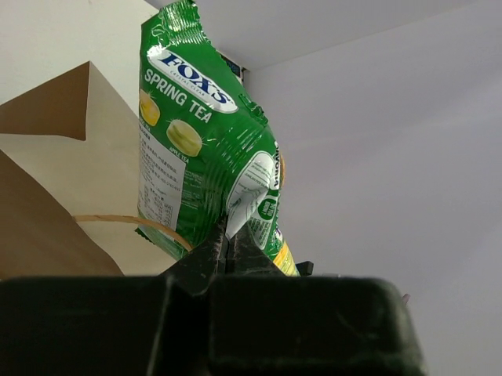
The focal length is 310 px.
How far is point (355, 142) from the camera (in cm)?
75.7
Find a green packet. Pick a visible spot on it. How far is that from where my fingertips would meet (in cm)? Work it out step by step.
Where the fingertips would meet: pixel (233, 225), depth ~ 14.9 cm
Green packet: pixel (209, 157), depth ~ 12.7 cm
Forward = object depth - fingertip depth = 12.7 - 14.9 = -2.2 cm
Right of the fingertips ~ -0.9 cm
Down from the fingertips ~ -3.1 cm
Total distance = sqrt(forward**2 + right**2 + down**2) = sqrt((-2.2)**2 + (-0.9)**2 + (-3.1)**2) = 3.9 cm
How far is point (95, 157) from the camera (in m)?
0.206
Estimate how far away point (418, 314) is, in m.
0.675
